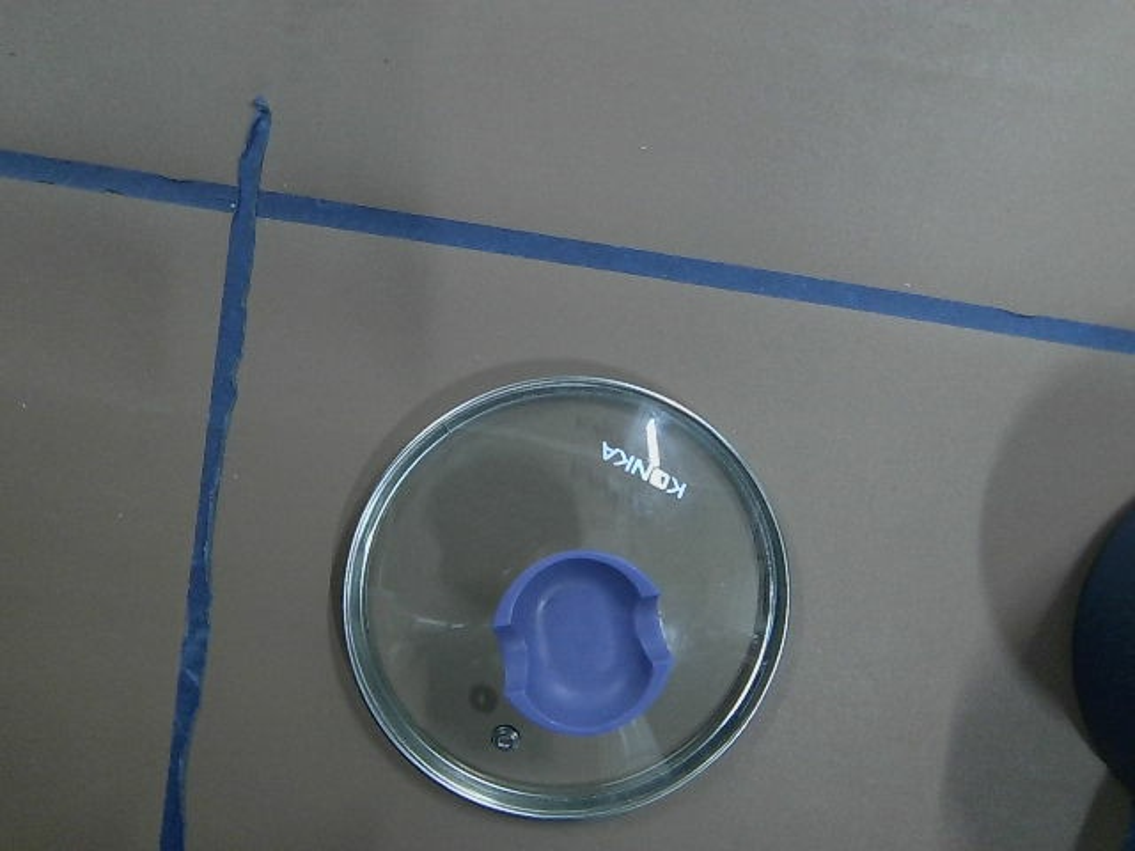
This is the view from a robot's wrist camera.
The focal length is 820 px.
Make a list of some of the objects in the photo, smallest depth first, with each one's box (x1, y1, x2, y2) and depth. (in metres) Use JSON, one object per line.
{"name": "glass pot lid", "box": [342, 378, 787, 817], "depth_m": 0.277}
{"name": "blue tape", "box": [160, 99, 271, 851], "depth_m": 0.306}
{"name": "blue tape", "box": [0, 151, 1135, 355], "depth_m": 0.307}

